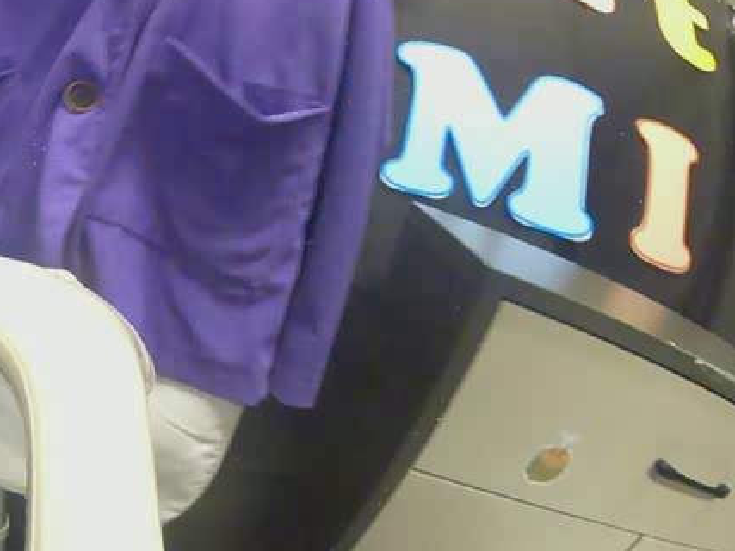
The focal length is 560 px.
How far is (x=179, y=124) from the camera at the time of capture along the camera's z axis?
0.29 m

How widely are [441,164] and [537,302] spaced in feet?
1.80

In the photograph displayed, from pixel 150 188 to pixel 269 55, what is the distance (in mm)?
116

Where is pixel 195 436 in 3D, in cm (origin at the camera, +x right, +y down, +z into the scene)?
(-10.1, 11.1, 31.5)

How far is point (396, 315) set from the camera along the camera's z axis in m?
0.48

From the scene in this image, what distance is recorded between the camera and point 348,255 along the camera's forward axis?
35.8cm

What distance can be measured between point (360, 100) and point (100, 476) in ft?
0.99

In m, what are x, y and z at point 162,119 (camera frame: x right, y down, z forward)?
(-0.102, -0.100, 0.285)

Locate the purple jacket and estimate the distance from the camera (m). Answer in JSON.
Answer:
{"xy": [111, 90], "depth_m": 0.271}

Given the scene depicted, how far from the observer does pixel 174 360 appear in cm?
30.4

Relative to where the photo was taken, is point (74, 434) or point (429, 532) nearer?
point (74, 434)

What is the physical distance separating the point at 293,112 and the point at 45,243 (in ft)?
0.54

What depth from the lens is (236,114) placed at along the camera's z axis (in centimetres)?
29.7

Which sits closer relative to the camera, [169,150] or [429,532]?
[169,150]

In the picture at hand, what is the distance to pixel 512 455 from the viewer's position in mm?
366

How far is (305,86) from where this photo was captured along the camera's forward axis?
320mm

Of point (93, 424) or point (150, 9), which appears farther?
point (150, 9)

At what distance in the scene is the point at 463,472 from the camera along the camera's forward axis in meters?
0.37

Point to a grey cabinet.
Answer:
(579, 486)
